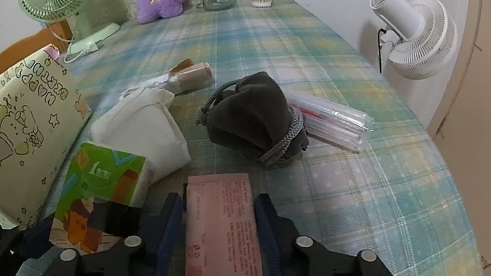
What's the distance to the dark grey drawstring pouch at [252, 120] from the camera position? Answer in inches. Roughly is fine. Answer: The dark grey drawstring pouch at [252, 120] sits about 5 inches away.
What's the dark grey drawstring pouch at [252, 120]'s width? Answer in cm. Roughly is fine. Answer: I'd say 6 centimeters.
